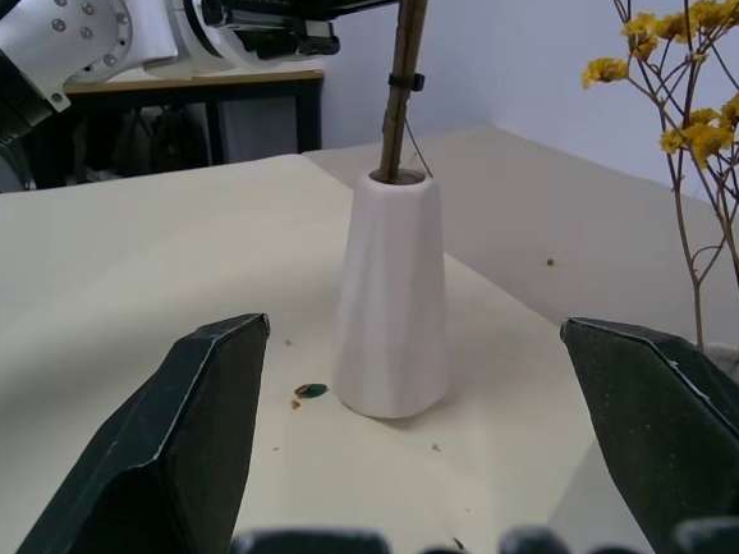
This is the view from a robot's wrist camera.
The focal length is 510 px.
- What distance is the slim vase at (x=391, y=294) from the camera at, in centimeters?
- approx. 28.9 centimeters
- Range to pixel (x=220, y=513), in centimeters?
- approx. 7.1 centimeters
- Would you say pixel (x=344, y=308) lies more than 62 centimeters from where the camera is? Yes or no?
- no
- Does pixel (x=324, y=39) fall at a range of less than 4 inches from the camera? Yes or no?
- no
